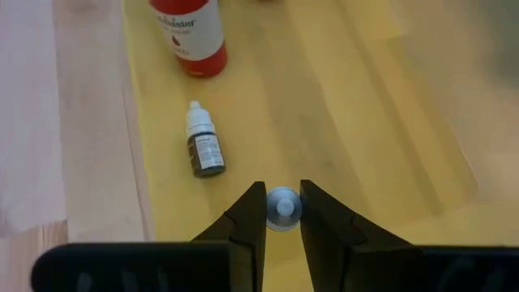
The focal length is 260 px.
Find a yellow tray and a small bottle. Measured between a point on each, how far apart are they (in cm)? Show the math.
Yellow tray: pixel (327, 118), depth ≈ 17.2 cm
Small bottle: pixel (208, 163), depth ≈ 14.7 cm
Difference in the image plane ≈ 7.8 cm
Depth difference = 17.2 − 14.7 = 2.5 cm
Distance = √(difference in the image plane² + depth difference²) = √(7.8² + 2.5²) = 8.2 cm
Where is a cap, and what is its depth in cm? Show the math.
Location: (200, 125)
Edges: (186, 119), (209, 115)
Apparent size = √((209 − 186)² + (119 − 115)²) = 23 px
Actual size ≈ 1.4 cm
Distance from the camera = focal length × actual size / apparent size = 260 × 1.4 / 23 = 15.8 cm
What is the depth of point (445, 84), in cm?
17.9
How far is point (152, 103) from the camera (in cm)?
17.6
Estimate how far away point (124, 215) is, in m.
0.153
